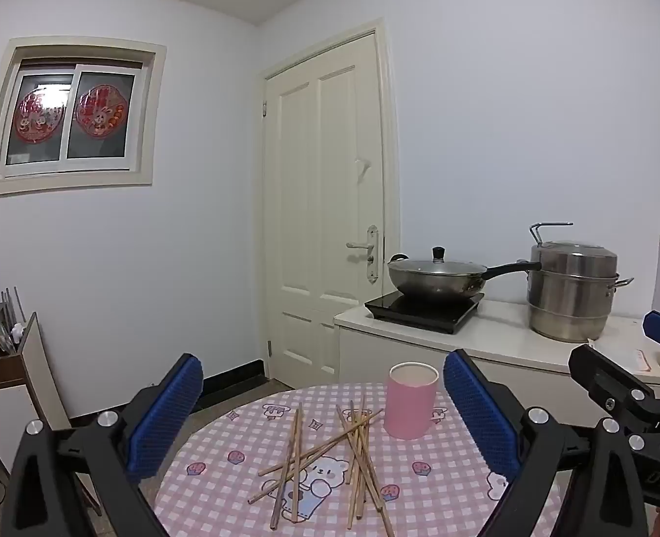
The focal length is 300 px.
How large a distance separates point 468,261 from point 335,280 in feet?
2.21

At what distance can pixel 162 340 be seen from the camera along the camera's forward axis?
1469 mm

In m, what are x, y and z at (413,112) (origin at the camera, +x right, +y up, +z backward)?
(0.352, 0.656, -1.119)

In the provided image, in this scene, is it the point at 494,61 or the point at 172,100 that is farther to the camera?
the point at 172,100

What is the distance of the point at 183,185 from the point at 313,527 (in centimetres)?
165.7

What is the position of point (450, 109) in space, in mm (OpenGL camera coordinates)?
(481, 627, -1012)

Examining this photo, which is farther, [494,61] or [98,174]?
[98,174]

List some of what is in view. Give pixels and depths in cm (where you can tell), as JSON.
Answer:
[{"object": "empty pink cylindrical holder", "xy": [410, 399], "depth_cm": 41.2}, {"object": "pink checked cloth", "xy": [434, 520]}]

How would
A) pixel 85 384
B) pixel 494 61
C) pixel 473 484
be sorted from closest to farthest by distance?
pixel 473 484, pixel 494 61, pixel 85 384

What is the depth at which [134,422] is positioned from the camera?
6.3 centimetres

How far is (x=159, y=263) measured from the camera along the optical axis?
1433mm

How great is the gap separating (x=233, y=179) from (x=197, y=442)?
1613 millimetres

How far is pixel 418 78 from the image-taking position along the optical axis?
3.505ft

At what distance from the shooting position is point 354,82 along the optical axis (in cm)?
127.9

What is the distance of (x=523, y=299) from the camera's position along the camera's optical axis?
93.9cm

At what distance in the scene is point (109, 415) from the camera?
0.06 metres

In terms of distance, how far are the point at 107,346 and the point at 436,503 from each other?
5.229 feet

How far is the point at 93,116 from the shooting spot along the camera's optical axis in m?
1.08
